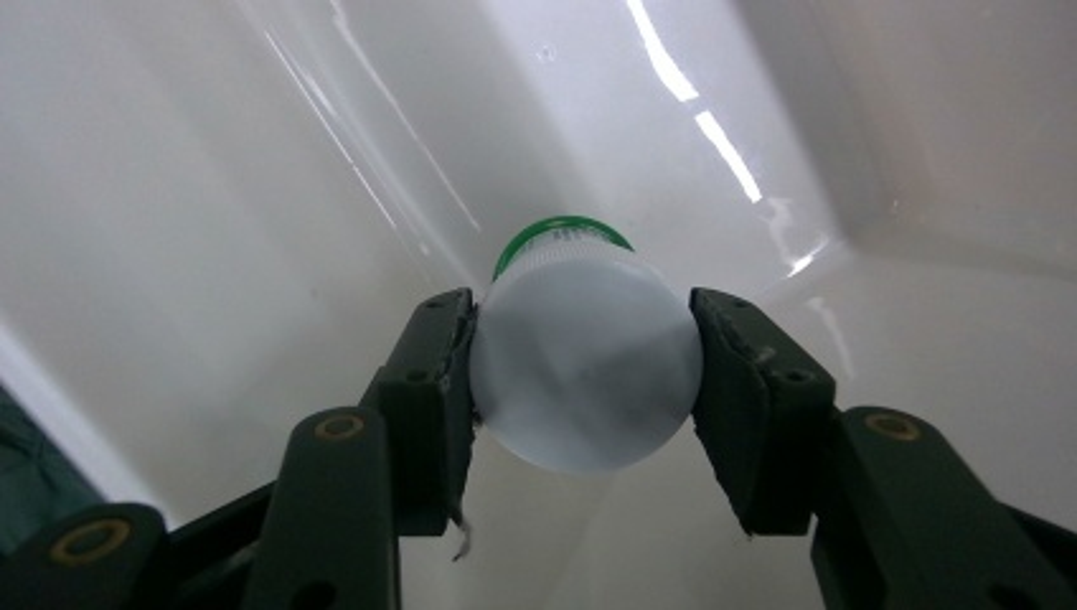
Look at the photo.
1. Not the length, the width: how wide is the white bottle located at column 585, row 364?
38 mm wide.
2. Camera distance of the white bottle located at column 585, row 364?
The camera is 87 mm from the white bottle located at column 585, row 364.
